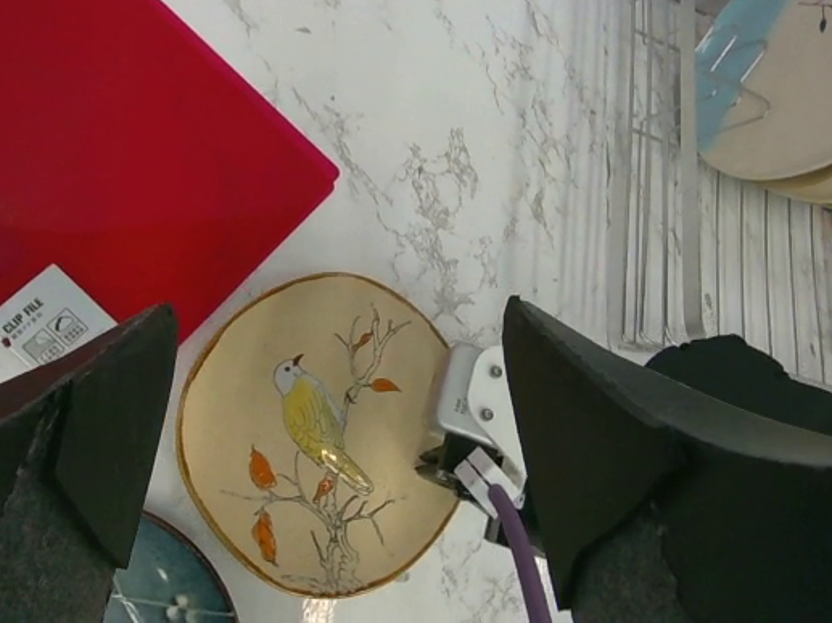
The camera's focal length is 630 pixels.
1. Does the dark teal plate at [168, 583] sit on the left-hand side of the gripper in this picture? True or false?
True.
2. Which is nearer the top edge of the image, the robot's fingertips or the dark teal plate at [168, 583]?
The robot's fingertips are closer to the top edge than the dark teal plate at [168, 583].
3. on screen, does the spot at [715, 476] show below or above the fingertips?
The spot at [715, 476] appears below the fingertips in the picture.
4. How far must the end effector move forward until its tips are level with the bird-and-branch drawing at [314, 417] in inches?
It's 3.7 inches.
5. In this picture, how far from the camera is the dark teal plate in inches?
It's 14.3 inches away.
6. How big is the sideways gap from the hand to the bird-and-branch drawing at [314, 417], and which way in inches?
It's 0.7 inches left.
